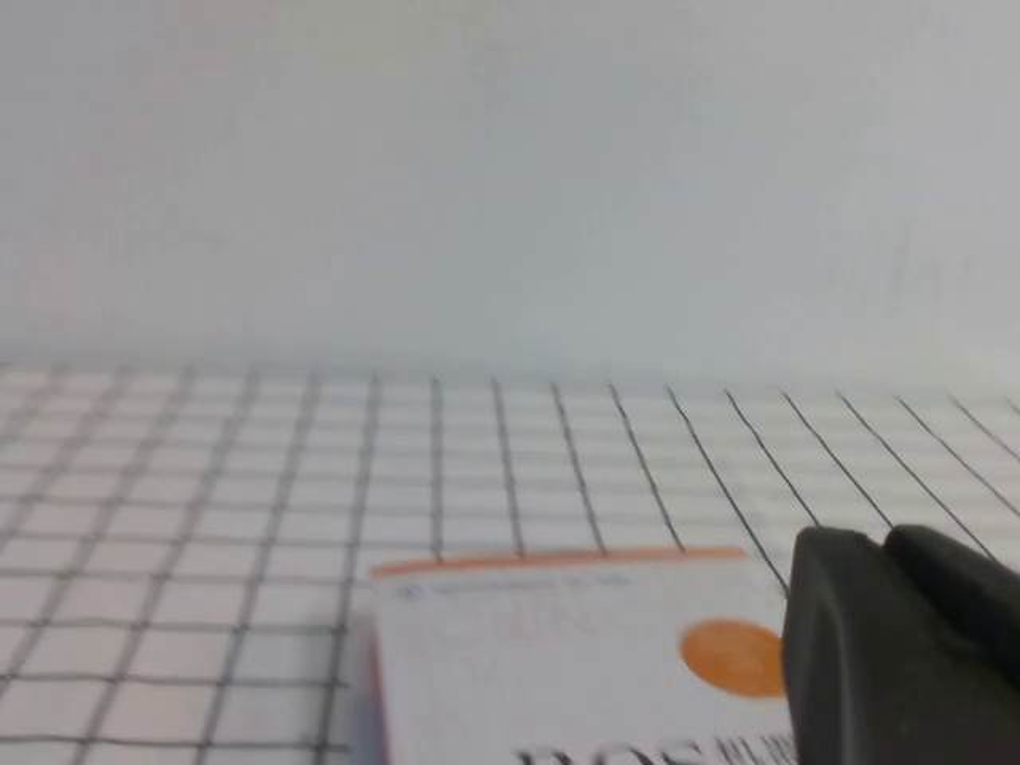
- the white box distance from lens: 40.2 centimetres.
